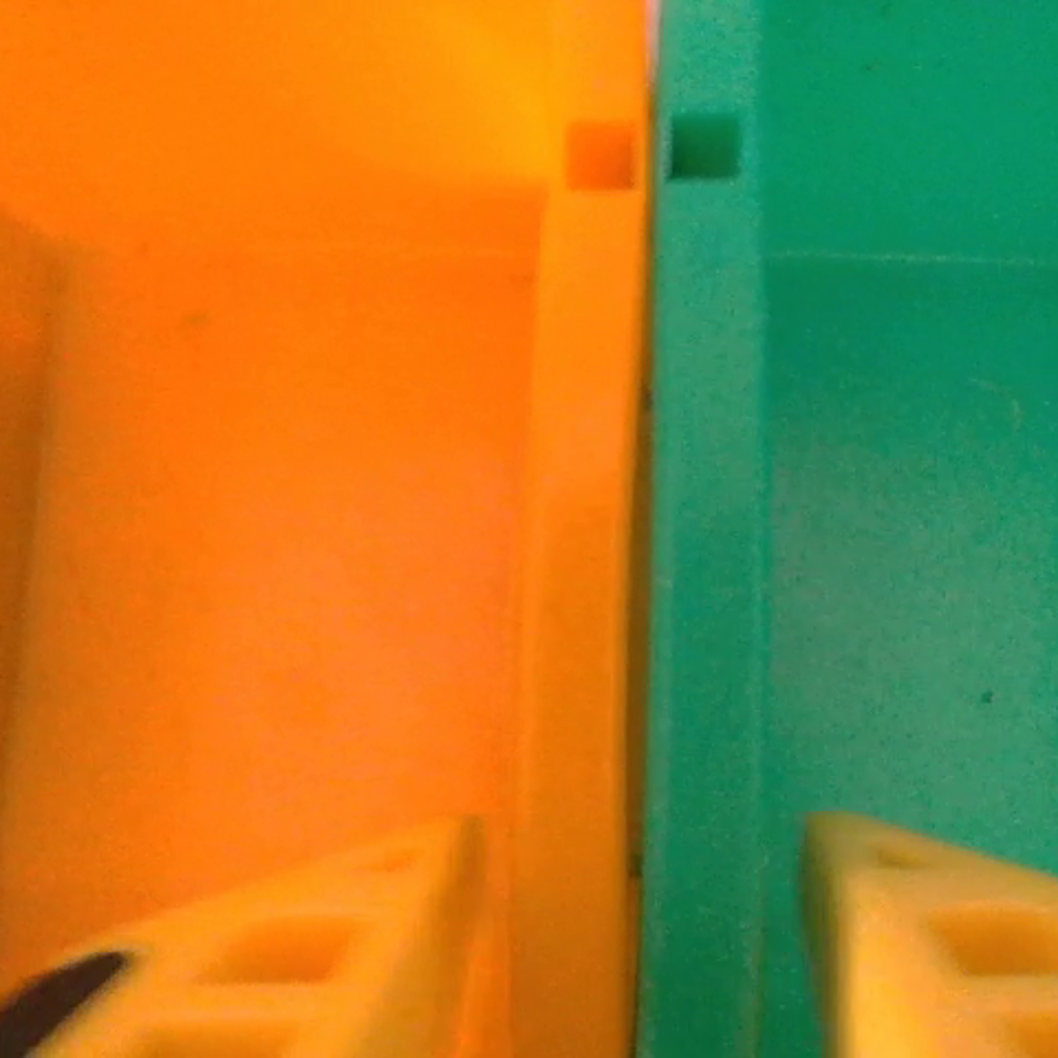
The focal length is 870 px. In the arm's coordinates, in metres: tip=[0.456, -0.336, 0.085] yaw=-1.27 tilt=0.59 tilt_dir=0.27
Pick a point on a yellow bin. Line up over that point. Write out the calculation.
Yellow bin: at (296, 265)
Spot straight below the gripper: (640, 859)
Error right in the picture ≈ -0.060 m
Error up in the picture ≈ 0.093 m
Picture right, in the arm's axes = (cos(yaw), sin(yaw)) = (cos(-1.27), sin(-1.27)) = (0.296, -0.955)
Picture up, in the arm's axes = (-sin(yaw), cos(yaw)) = (0.955, 0.296)
Move = error right × picture right + error up × picture up = -0.060 × (0.296, -0.955) + 0.093 × (0.955, 0.296) = (0.071, 0.085) m
Target = tip + move = (0.456, -0.336) + (0.071, 0.085) = (0.527, -0.251) m
Length of the move = √(0.071² + 0.085²) = 0.111 m
Lined up before the move (within 0.02 m)? 0.111 ≥ 0.02, so no
